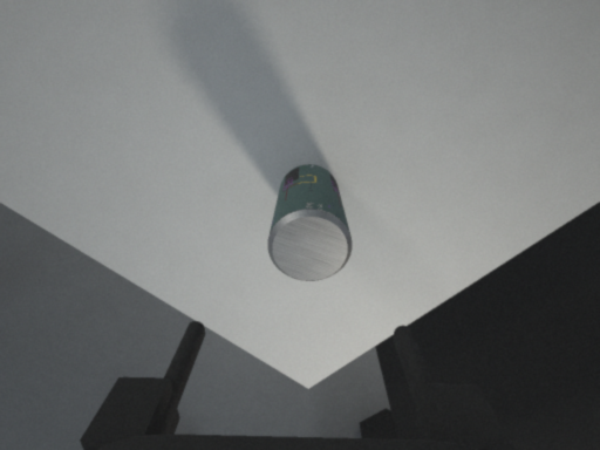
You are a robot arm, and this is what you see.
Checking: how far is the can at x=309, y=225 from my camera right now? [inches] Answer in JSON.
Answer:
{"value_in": 9}
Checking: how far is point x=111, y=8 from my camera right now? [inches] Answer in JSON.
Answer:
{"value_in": 10}
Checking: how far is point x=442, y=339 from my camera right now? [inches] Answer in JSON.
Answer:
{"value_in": 26}
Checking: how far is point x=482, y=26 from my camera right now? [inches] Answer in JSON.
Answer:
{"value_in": 10}
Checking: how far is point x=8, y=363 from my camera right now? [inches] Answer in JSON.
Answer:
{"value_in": 62}
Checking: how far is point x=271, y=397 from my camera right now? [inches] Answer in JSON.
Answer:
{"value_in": 66}
